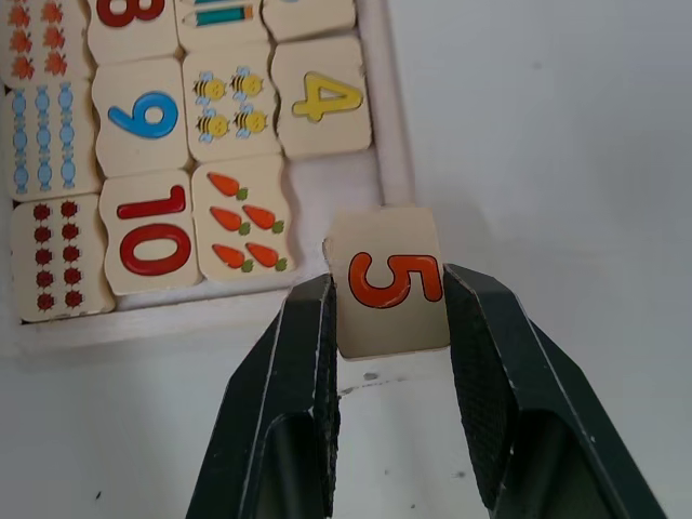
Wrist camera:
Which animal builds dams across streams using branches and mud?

The beaver

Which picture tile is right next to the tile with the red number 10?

The tile with carrots.

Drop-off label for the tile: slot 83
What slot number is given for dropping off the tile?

Slot 83

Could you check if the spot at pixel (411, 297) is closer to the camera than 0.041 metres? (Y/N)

N.

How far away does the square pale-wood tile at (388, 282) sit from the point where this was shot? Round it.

0.10 metres.

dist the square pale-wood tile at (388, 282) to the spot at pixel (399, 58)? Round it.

0.08 metres.

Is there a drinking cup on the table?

No, there is no drinking cup in view.

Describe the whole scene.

A black gripper is at a pale tile with an orange number on it, over a white surface. To the upper left is a light-coloured tray of puzzle tiles showing colourful numbers and small pictures such as bees, carrots and leaves. One spot in the tray is empty.

